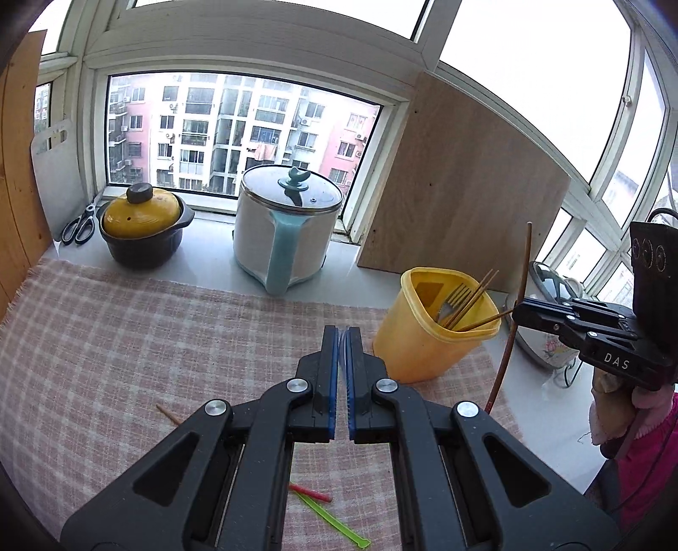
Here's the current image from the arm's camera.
| depth of the point at column 406, row 477 | 1.7 inches |
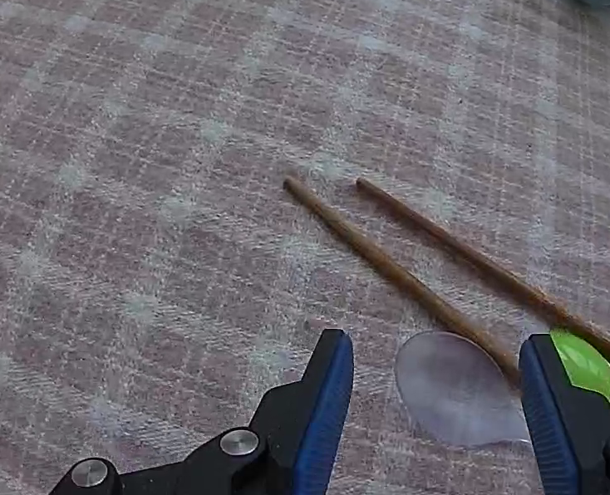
| depth of the point at column 572, row 433 | 3.0 inches |
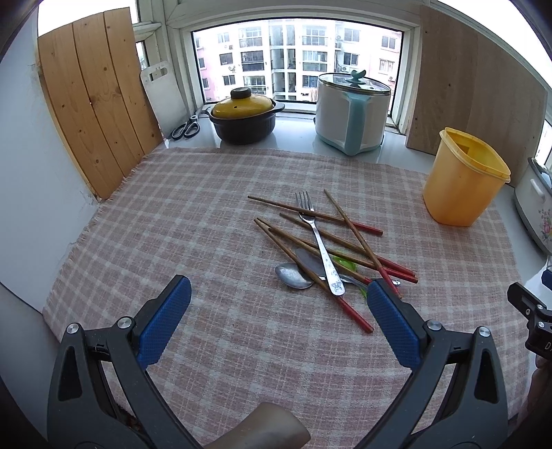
| depth of the point at column 163, row 217 | 13.3 inches |
